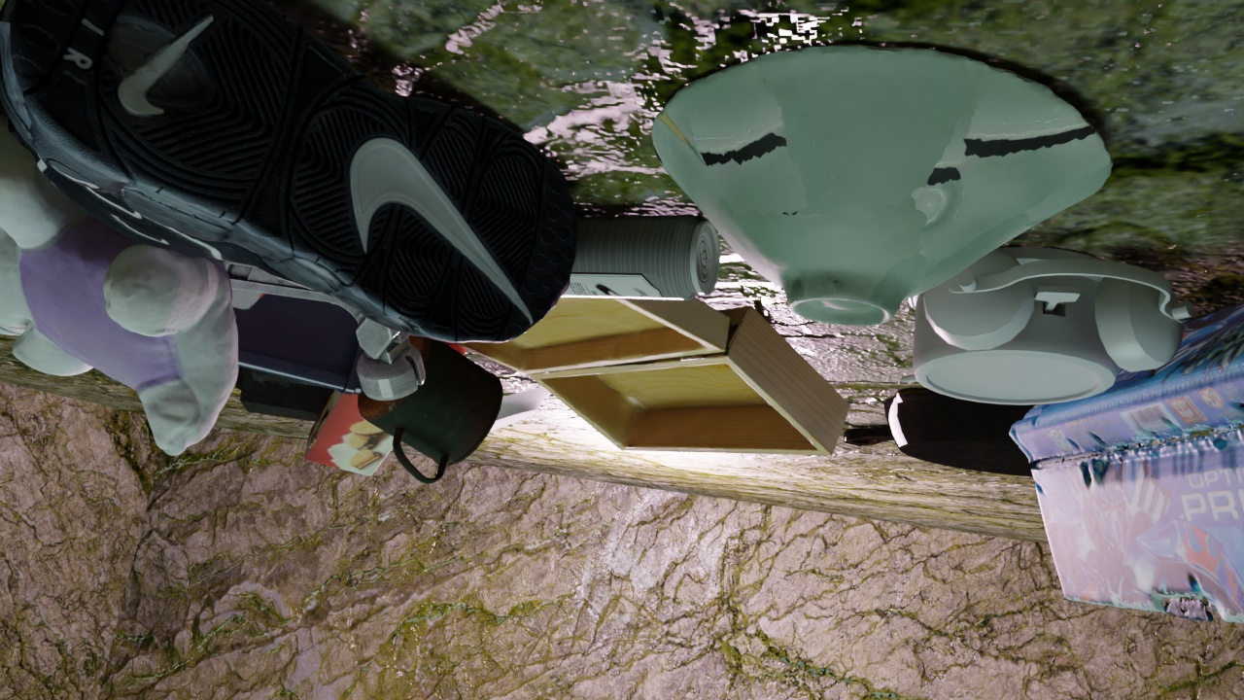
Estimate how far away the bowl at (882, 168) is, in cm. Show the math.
Edges: (659, 160), (1112, 160)
Physical size ~ 18.1 cm
Size in the image = 1112 - 659 = 453 px
Focal length ~ 890 px
Depth = focal length * physical size / size in the image = 890 * 18.1 / 453 = 35.6 cm
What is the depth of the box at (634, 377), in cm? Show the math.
Edges: (466, 347), (802, 357)
Physical size ~ 25.3 cm
Size in the image = sqrt((802 - 466)**2 + (357 - 347)**2) = 336 px
Depth = focal length * physical size / size in the image = 890 * 25.3 / 336 = 67.0 cm
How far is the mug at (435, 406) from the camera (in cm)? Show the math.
Edges: (493, 374), (407, 470)
Physical size ~ 10.0 cm
Size in the image = sqrt((493 - 407)**2 + (470 - 374)**2) = 129 px
Depth = focal length * physical size / size in the image = 890 * 10.0 / 129 = 69.0 cm
